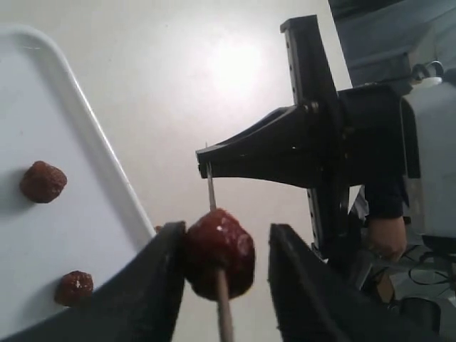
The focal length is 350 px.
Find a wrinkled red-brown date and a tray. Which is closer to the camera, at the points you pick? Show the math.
Wrinkled red-brown date: at (217, 242), depth ~ 10.7 cm
Tray: at (95, 227), depth ~ 29.5 cm
Compare the depths: 10.7 < 29.5
Closer: wrinkled red-brown date
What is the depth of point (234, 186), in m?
0.449
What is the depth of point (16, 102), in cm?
25.9
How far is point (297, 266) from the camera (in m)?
0.092
